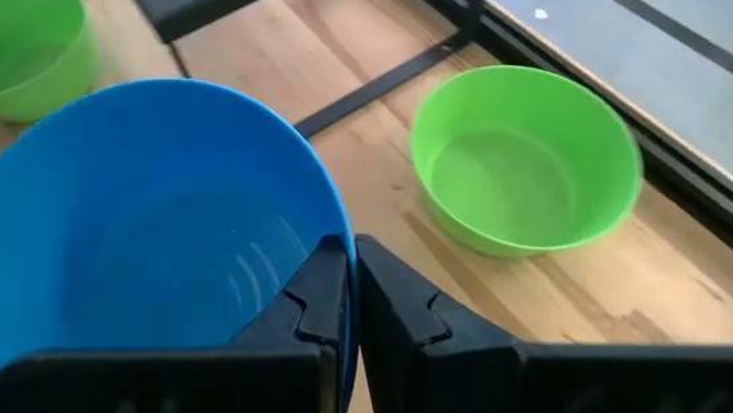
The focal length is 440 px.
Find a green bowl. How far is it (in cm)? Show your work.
Position in the image: (528, 162)
Endpoints: (510, 67), (543, 250)
Size in the image = sqrt((543 - 510)^2 + (250 - 67)^2) = 186 px
Physical size ≈ 11.1 cm
Depth = focal length * physical size / size in the image = 440 * 11.1 / 186 = 26.3 cm
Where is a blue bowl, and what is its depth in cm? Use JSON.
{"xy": [143, 222], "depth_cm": 14.8}
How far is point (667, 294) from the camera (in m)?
0.239
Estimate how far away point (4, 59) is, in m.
0.368
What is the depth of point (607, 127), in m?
0.246
